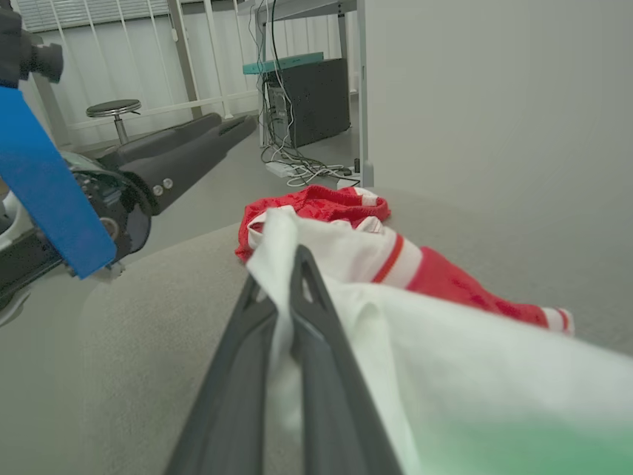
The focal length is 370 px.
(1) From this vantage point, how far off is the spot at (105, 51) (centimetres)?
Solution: 223.0 cm.
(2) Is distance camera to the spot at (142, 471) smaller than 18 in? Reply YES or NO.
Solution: YES.
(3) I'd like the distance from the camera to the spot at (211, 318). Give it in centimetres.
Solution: 33.8 cm.
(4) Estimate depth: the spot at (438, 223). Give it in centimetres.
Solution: 47.0 cm.
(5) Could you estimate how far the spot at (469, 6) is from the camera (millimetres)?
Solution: 687 mm.
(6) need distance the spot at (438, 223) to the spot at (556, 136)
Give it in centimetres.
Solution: 34.1 cm.
